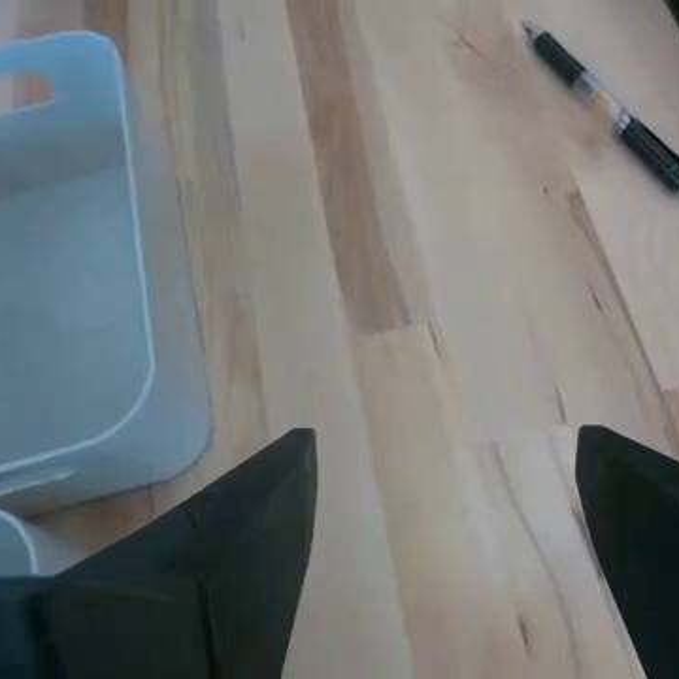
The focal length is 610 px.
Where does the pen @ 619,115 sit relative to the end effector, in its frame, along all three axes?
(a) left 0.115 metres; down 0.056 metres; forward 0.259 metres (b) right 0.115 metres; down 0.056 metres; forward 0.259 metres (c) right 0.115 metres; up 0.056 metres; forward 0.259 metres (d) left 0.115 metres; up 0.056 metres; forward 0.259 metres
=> (c) right 0.115 metres; up 0.056 metres; forward 0.259 metres
